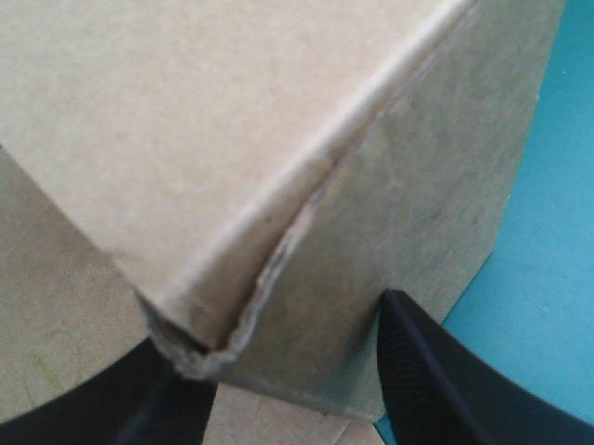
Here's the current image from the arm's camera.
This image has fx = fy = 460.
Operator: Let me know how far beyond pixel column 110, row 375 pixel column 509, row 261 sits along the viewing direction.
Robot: 14.8 centimeters
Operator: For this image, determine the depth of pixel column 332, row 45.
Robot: 7.0 centimeters
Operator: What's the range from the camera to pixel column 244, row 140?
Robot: 6.6 centimeters
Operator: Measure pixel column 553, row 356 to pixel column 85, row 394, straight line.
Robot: 20.2 centimeters
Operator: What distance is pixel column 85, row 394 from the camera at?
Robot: 7.1 centimeters
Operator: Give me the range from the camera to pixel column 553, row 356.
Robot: 20.5 centimeters
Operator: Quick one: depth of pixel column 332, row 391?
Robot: 12.1 centimeters
